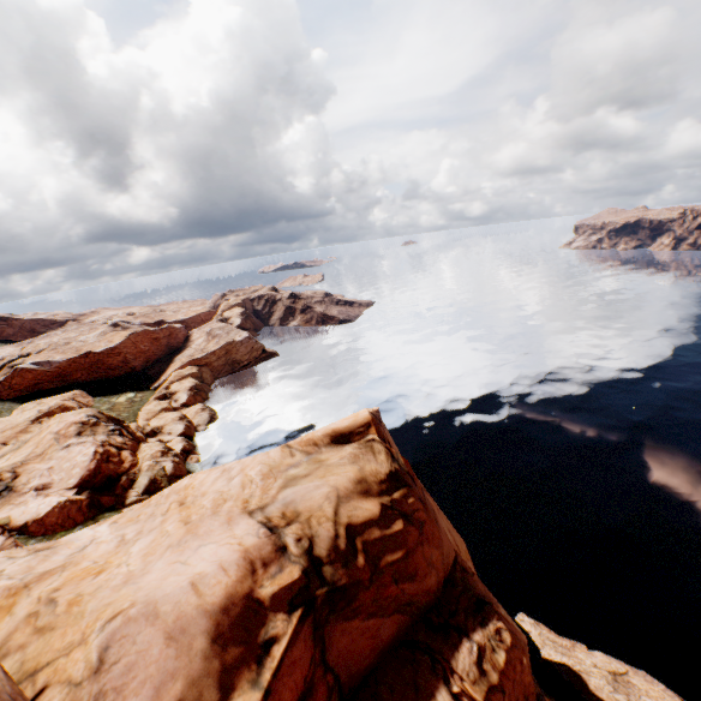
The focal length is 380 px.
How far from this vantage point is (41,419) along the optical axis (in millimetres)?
57243

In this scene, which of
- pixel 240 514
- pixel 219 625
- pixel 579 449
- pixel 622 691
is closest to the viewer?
pixel 219 625

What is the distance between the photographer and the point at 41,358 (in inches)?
2898

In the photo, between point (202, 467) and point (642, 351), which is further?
point (642, 351)

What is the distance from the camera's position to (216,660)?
8864 millimetres

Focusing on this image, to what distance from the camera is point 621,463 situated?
1586 inches

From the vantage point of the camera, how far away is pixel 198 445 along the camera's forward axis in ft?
189

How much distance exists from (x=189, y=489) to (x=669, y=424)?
5464cm

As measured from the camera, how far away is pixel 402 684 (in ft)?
35.5

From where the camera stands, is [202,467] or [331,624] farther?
[202,467]

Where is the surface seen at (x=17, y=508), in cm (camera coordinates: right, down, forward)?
(-3357, 1609, 3924)

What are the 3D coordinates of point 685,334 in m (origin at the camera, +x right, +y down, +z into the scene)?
(62.92, -2.78, 70.34)

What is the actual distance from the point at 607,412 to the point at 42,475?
6871cm

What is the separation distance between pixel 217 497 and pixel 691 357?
77.1 m

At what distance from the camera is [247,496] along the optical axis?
45.8 feet

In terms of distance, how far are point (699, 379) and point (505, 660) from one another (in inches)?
2467

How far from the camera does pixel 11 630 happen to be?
8994 mm

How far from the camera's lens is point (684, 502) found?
34.2 m

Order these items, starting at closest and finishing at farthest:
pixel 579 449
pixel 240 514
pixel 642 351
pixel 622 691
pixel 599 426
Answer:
pixel 240 514
pixel 622 691
pixel 579 449
pixel 599 426
pixel 642 351

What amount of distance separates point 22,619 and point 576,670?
2798 centimetres

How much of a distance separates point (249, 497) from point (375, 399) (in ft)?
166

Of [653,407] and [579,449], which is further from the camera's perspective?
[653,407]

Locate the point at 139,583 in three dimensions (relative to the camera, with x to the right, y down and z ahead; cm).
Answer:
(-571, 638, 1040)
